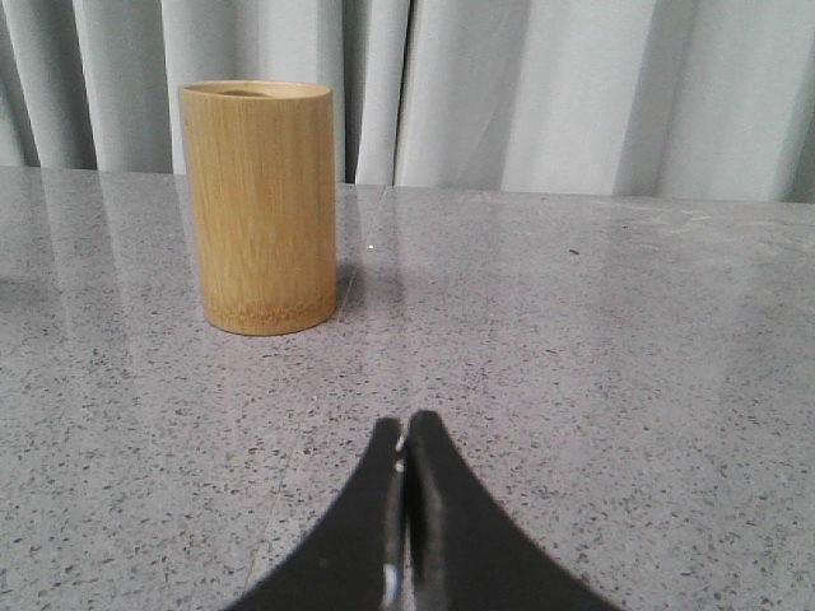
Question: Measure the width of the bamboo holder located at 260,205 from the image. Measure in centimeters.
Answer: 8 centimeters

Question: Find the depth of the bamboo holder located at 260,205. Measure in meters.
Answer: 0.32 meters

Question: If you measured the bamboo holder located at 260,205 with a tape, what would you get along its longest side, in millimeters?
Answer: 147 millimeters

